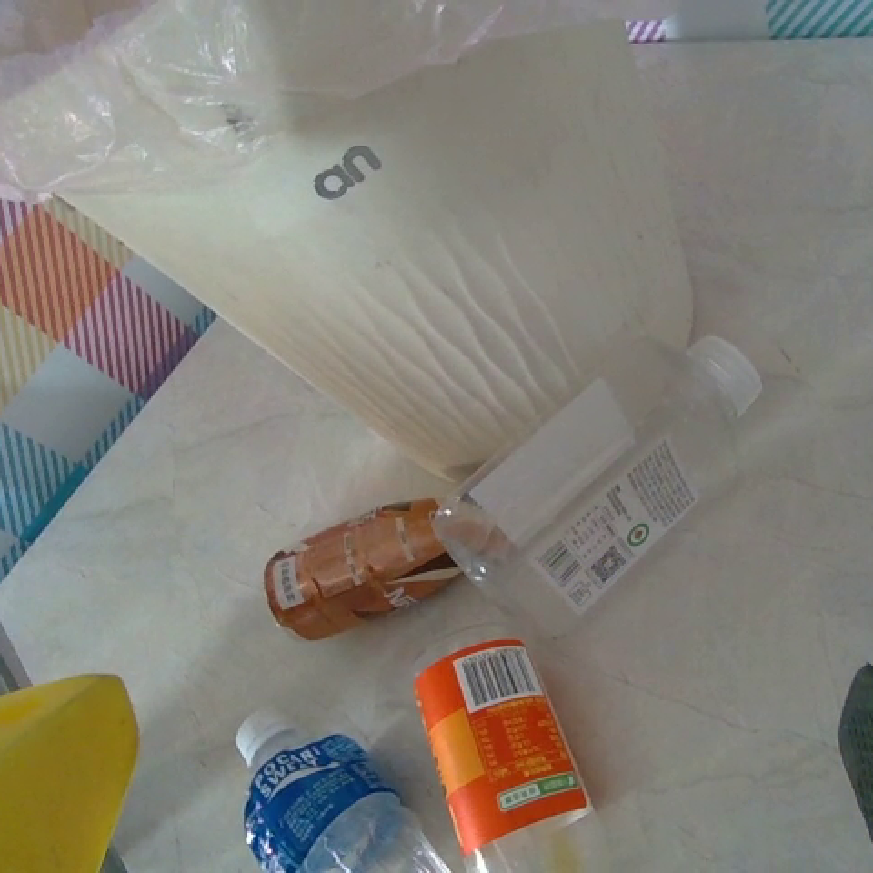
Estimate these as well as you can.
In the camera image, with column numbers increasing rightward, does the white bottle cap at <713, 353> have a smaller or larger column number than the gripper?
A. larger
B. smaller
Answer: A.
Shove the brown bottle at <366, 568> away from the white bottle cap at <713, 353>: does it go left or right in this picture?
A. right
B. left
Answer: B.
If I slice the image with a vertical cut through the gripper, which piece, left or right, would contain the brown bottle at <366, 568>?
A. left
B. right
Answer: A.
